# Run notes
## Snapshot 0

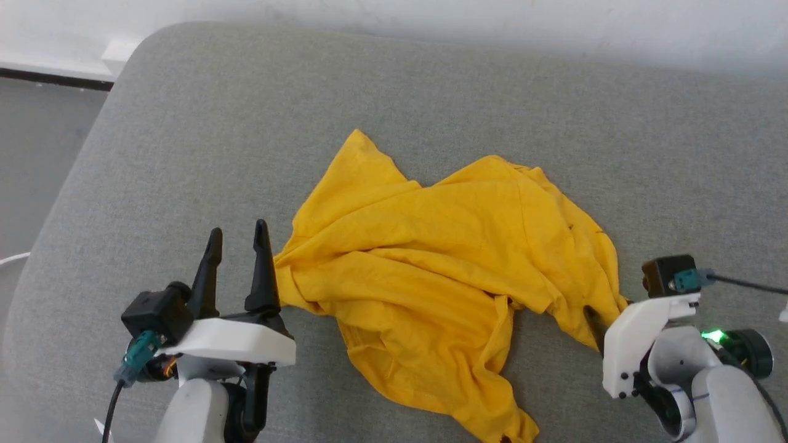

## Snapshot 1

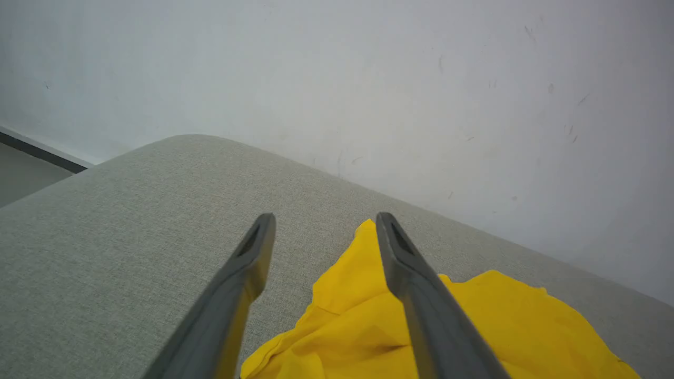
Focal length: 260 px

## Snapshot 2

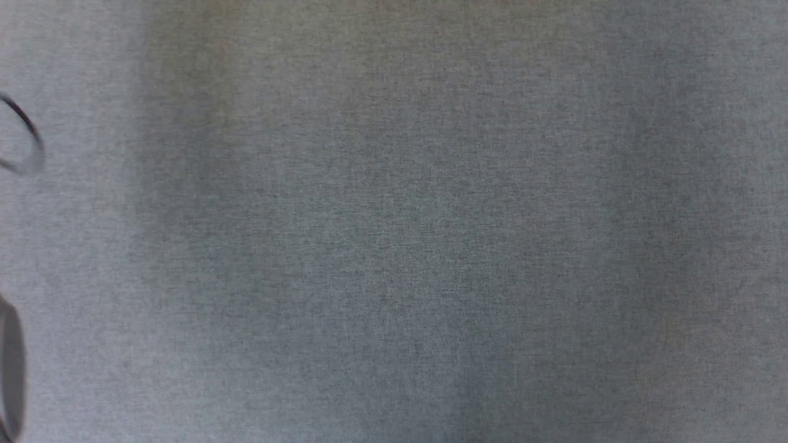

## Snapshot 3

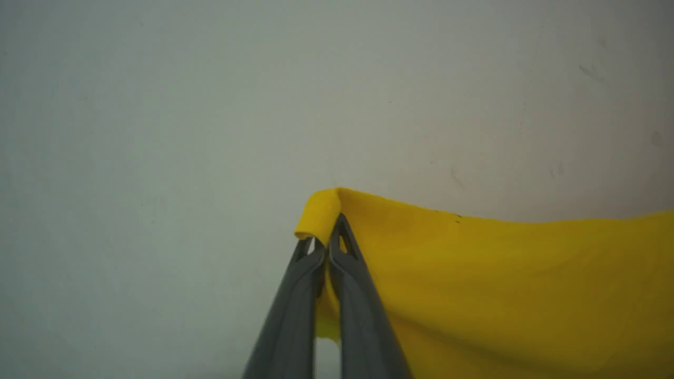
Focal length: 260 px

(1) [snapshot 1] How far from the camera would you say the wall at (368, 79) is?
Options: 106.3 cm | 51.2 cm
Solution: 51.2 cm
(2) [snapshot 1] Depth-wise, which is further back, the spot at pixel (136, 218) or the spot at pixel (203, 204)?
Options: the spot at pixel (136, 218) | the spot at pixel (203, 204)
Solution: the spot at pixel (203, 204)
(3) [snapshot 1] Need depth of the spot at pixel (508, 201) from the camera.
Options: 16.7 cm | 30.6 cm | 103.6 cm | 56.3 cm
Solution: 56.3 cm
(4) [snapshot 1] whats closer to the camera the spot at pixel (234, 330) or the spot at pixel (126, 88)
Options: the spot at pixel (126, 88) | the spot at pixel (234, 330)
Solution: the spot at pixel (234, 330)
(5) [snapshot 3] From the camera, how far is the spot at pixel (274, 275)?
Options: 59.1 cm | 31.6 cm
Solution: 31.6 cm
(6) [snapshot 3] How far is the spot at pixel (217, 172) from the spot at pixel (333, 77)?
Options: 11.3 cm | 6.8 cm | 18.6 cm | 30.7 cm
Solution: 18.6 cm
